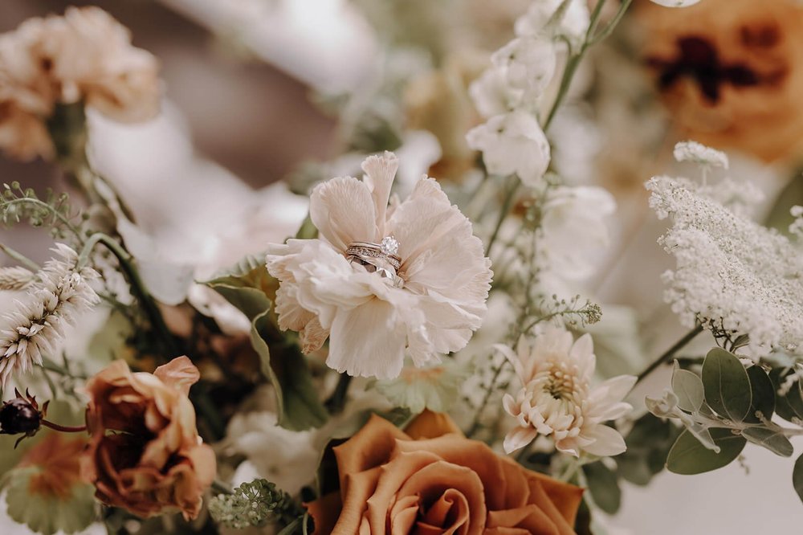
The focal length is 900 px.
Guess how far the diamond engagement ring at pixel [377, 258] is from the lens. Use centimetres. Roughly 27.1 centimetres.
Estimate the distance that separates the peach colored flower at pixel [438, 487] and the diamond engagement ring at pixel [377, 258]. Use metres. Roughly 0.081 metres.
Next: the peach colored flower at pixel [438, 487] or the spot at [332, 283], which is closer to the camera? The spot at [332, 283].
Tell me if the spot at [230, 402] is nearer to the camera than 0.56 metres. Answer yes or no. Yes.
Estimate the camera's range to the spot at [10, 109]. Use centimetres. Roughly 37.6 centimetres.
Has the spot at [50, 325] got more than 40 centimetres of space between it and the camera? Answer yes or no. No.
